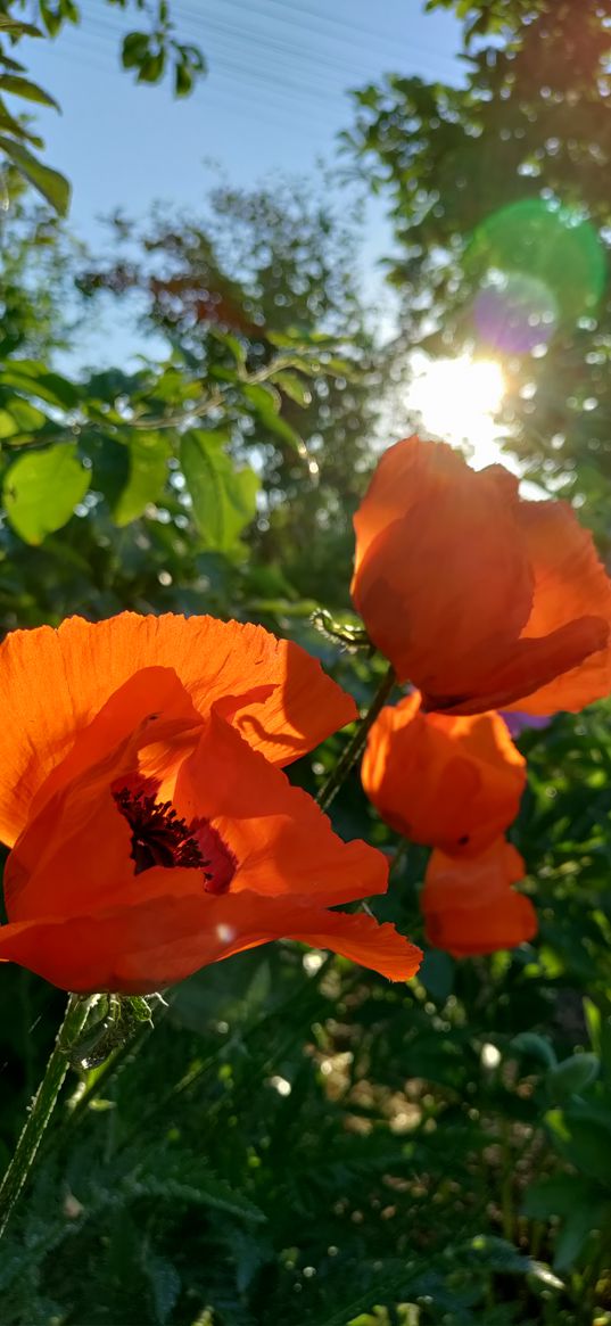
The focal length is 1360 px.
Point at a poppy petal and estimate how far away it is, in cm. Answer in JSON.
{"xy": [439, 568], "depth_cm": 41.0}
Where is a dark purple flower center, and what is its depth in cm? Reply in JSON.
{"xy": [174, 840], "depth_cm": 34.7}
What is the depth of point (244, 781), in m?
0.328
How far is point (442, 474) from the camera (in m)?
0.409
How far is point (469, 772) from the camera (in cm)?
48.2
